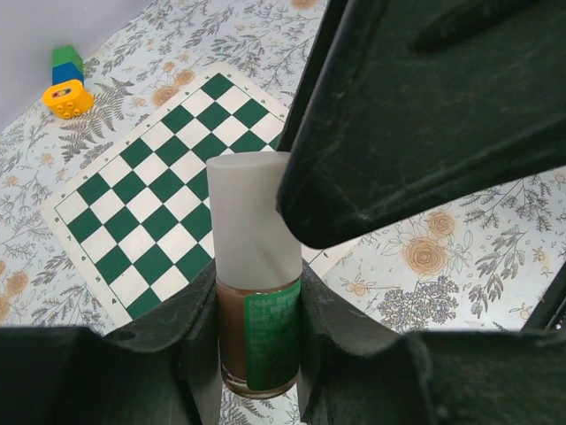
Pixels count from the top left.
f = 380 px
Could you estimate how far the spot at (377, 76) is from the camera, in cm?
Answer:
The camera is 5.7 centimetres from the spot at (377, 76).
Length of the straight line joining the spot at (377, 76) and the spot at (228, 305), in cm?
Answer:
~6.8 centimetres
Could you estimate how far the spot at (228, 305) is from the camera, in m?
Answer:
The camera is 0.099 metres from the spot at (228, 305).
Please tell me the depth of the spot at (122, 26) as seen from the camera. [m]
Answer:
The camera is 0.629 metres from the spot at (122, 26).
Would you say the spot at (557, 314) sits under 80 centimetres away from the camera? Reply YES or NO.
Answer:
YES.
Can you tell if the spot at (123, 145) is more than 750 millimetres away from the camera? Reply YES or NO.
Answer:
NO.
